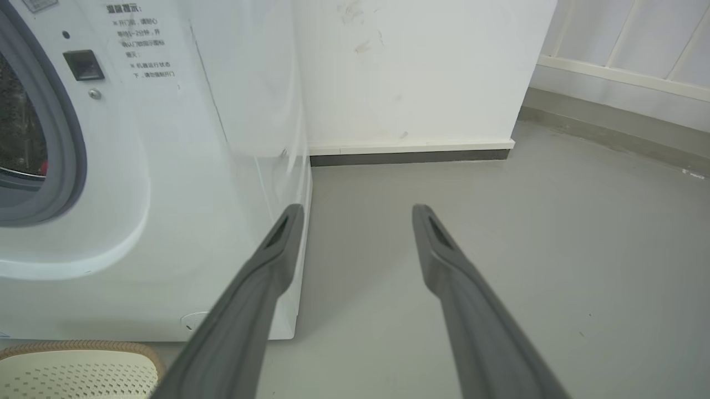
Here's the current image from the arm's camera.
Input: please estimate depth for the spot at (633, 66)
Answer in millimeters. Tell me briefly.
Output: Depth: 1056 mm.
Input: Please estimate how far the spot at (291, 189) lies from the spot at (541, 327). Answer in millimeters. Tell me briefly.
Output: Estimated: 544 mm.
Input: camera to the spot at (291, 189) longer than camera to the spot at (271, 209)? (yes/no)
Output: yes
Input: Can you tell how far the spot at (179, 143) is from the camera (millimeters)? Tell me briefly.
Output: 229 mm, roughly.
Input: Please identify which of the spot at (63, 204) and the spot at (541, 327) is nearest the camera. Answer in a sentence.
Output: The nearer one is the spot at (63, 204).
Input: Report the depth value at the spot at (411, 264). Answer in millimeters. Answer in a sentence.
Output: It's roughly 634 mm from the lens.
